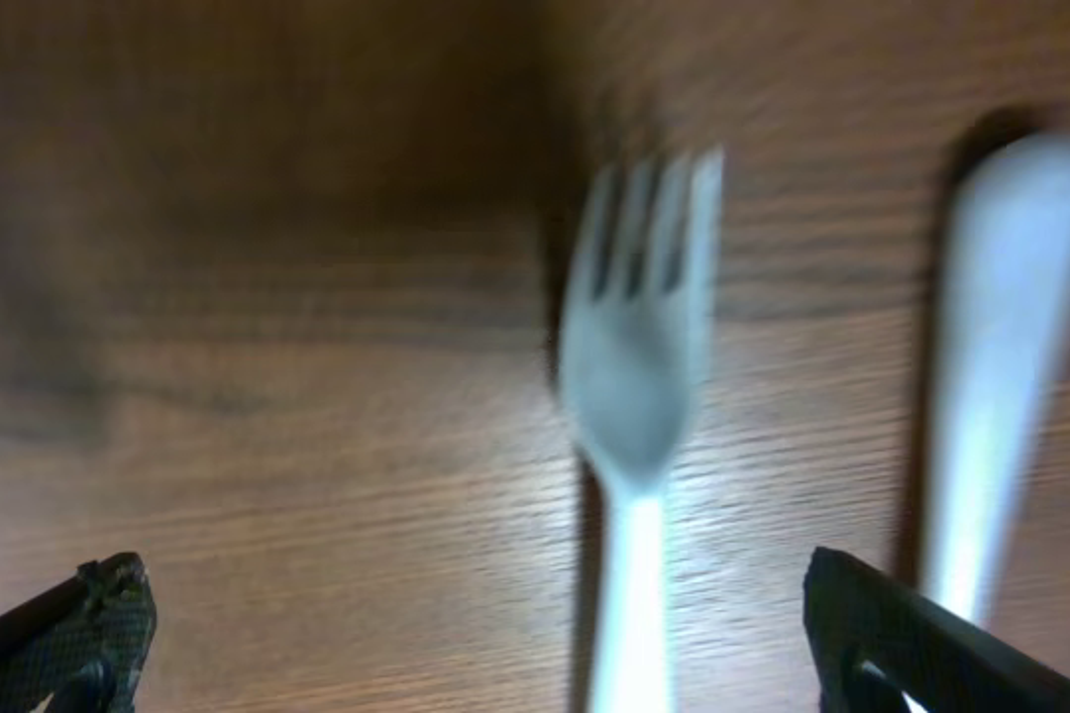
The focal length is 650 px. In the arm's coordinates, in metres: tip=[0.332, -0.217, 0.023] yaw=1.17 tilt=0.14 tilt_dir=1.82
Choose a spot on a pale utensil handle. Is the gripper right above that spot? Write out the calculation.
Pale utensil handle: pixel (633, 662)
Going straight down, the gripper lands at: (444, 477)
Gap right in the picture ~ 0.040 m
Gap up in the picture ~ -0.045 m
Picture right, in the arm's axes = (cos(yaw), sin(yaw)) = (cos(1.17), sin(1.17)) = (0.390, 0.921)
Picture up, in the arm's axes = (-sin(yaw), cos(yaw)) = (-0.921, 0.390)
Move = gap right * picture right + gap up * picture up = 0.040 * (0.390, 0.921) + (-0.045) * (-0.921, 0.390) = (0.057, 0.019) m
Goal = tip + move = (0.332, -0.217) + (0.057, 0.019) = (0.389, -0.198) m
Length of the move = sqrt(0.057**2 + 0.019**2) = 0.060 m
Lined up (within 0.02 m)? 0.060 >= 0.02, so no
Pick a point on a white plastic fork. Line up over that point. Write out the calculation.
White plastic fork: pixel (641, 276)
Going straight down, the gripper lands at: (444, 477)
Gap right in the picture ~ 0.034 m
Gap up in the picture ~ 0.040 m
Picture right, in the arm's axes = (cos(yaw), sin(yaw)) = (cos(1.17), sin(1.17)) = (0.390, 0.921)
Picture up, in the arm's axes = (-sin(yaw), cos(yaw)) = (-0.921, 0.390)
Move = gap right * picture right + gap up * picture up = 0.034 * (0.390, 0.921) + 0.040 * (-0.921, 0.390) = (-0.024, 0.047) m
Goal = tip + move = (0.332, -0.217) + (-0.024, 0.047) = (0.308, -0.170) m
Length of the move = sqrt((-0.024)**2 + 0.047**2) = 0.053 m
Lined up before the move (within 0.02 m)? 0.053 >= 0.02, so no
